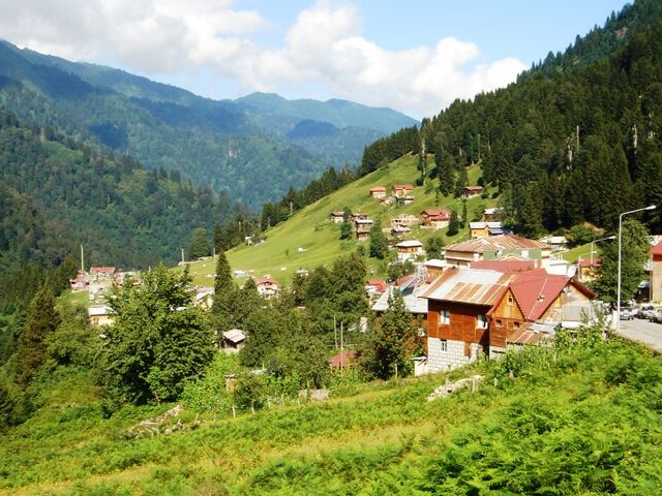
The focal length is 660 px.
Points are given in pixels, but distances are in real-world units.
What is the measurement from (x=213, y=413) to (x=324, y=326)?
4156 cm

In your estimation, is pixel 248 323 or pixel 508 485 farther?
pixel 248 323

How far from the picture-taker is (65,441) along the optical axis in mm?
37630

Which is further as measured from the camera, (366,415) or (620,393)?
(366,415)

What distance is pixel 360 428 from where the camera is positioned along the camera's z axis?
903 inches

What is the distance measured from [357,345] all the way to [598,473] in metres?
43.3

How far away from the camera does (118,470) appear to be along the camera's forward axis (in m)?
23.8

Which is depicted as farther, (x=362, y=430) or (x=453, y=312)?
(x=453, y=312)

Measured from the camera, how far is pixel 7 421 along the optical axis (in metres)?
48.7

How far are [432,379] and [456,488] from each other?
68.8 feet

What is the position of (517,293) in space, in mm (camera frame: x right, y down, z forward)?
(11754, 2906, 40942)

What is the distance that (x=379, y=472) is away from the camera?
50.6 feet

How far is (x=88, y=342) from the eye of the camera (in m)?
73.0

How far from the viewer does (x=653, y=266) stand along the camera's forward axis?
7156cm

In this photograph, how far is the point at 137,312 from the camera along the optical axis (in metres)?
46.8

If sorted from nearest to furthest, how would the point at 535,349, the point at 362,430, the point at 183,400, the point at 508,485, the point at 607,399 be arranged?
the point at 508,485 → the point at 607,399 → the point at 362,430 → the point at 535,349 → the point at 183,400

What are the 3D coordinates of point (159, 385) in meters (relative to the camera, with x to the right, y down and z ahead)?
(-11.74, 9.50, 45.58)

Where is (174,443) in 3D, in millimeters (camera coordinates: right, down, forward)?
(-6181, 7751, 26194)

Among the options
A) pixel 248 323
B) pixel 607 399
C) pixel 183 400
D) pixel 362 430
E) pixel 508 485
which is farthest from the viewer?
pixel 248 323

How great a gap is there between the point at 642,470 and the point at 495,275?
36975 millimetres

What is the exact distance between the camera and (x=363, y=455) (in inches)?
657

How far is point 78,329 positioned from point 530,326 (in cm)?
5730

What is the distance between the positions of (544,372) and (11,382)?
68.9m
